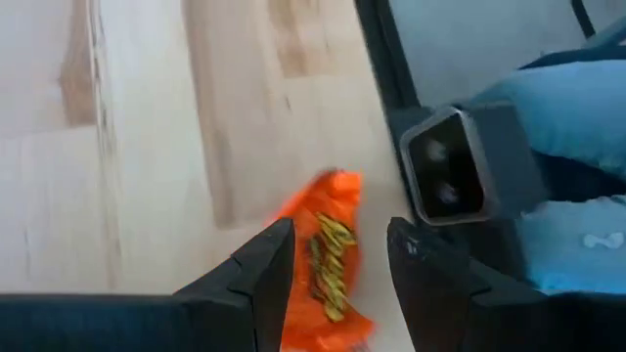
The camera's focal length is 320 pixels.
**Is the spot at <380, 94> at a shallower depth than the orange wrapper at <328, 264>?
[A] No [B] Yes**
A

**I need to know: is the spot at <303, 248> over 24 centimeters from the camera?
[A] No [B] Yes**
A

